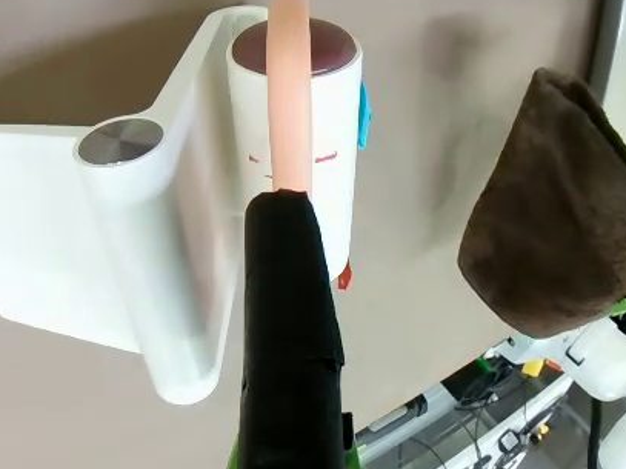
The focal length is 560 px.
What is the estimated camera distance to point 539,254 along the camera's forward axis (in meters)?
0.294

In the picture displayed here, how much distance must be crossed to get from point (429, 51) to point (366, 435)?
2.343ft

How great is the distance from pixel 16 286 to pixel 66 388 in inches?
3.93

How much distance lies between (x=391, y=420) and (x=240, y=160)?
78.3 centimetres

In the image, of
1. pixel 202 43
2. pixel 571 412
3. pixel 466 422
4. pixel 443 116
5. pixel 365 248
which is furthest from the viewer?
pixel 571 412

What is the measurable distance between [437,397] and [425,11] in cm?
81.9

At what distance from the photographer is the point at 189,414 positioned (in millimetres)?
358

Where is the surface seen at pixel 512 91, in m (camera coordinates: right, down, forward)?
(0.136, -0.097, 0.356)

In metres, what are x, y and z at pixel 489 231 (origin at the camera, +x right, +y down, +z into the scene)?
(0.104, -0.003, 0.319)

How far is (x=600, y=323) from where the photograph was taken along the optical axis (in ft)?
2.599

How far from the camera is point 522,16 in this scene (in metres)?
0.320

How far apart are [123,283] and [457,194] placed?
281 mm

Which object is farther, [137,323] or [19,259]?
[19,259]

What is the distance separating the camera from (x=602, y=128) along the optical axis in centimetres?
23.6

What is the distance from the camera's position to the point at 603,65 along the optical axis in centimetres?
37.7

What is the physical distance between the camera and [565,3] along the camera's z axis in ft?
1.104

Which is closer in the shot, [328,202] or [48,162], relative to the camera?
[48,162]

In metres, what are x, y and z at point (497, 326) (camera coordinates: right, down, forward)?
(0.203, 0.097, 0.585)

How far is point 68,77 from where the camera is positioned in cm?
19.2

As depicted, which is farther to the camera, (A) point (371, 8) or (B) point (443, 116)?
(B) point (443, 116)

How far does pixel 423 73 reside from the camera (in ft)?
0.984

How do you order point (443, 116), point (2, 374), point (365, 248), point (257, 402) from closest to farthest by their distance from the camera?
1. point (257, 402)
2. point (2, 374)
3. point (443, 116)
4. point (365, 248)
